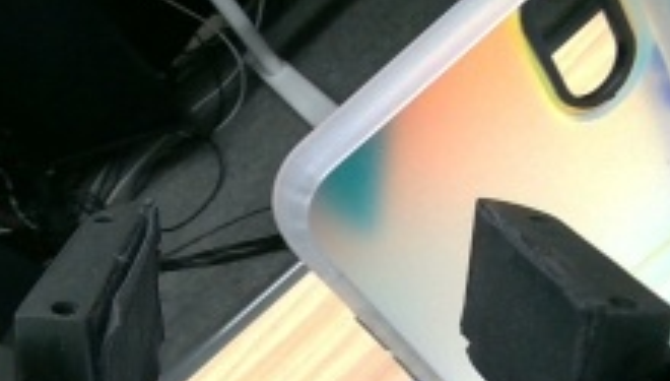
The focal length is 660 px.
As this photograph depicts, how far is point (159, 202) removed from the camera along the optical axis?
155.4 centimetres

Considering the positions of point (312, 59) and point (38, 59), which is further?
point (312, 59)

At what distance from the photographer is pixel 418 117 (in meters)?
0.106

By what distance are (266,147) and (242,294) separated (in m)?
0.369

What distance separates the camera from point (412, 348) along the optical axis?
110mm

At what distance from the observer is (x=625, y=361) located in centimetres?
7.3

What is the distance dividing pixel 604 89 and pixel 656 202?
29 mm

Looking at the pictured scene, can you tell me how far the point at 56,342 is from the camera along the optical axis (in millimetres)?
75

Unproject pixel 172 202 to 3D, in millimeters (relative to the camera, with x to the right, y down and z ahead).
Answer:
(-384, 30, 1529)

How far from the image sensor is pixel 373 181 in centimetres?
10.6

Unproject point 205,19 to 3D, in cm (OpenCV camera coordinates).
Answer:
(-35.2, -45.5, 180.1)

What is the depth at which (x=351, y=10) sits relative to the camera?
1632 millimetres

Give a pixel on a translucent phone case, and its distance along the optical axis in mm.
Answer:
(482, 147), 114 mm

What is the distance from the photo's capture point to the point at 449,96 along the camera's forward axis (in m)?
0.107

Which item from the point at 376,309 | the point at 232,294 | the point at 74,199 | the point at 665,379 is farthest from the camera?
the point at 74,199

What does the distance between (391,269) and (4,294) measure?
4.222 ft

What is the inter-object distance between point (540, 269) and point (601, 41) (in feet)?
0.885

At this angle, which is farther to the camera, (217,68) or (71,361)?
(217,68)
